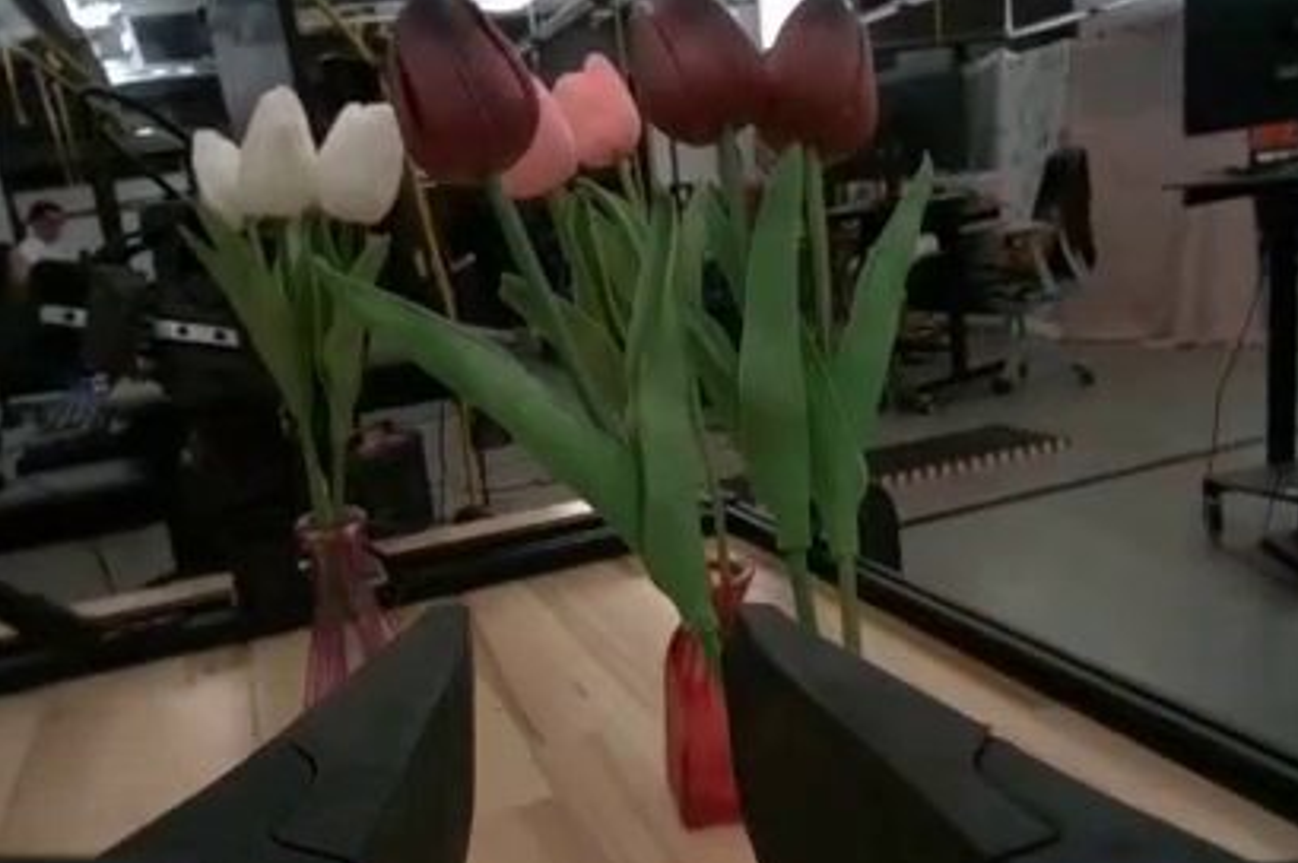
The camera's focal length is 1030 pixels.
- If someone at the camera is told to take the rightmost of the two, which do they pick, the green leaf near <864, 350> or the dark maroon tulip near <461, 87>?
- the green leaf
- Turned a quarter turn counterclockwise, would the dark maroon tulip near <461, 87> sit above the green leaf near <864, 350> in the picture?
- no
